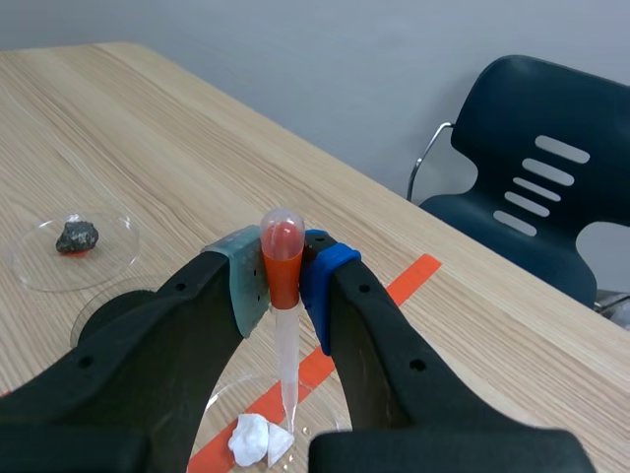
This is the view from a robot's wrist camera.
Pixel (602, 206) closer than pixel (504, 309)? Answer: no
Where along the depth axis is pixel (360, 206), counting from the camera? Reply in plain English. Answer: Looking through the camera, pixel (360, 206) is about 41.3 cm away.
How far are pixel (602, 206) and pixel (398, 252) from each other? Reply in plain English. Answer: Measured point to point, pixel (602, 206) and pixel (398, 252) are 66.4 cm apart.
distance from camera to pixel (286, 364)? Reply in plain English. Answer: The camera depth at pixel (286, 364) is 12.9 cm.
